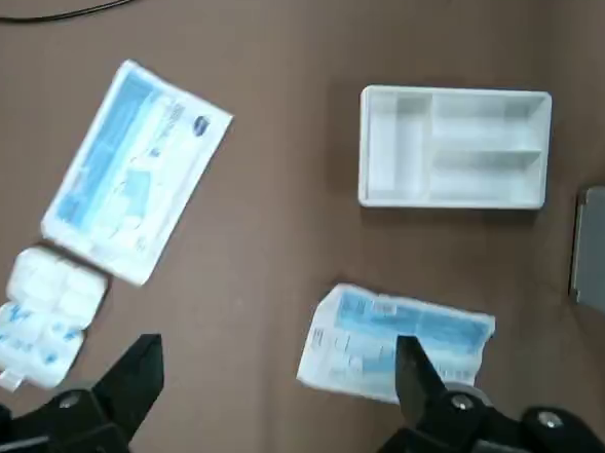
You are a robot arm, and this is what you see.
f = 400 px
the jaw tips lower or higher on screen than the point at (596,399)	higher
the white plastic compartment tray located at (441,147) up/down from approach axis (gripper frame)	88 millimetres up
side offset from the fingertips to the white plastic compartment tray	182 millimetres right
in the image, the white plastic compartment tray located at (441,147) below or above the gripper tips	above
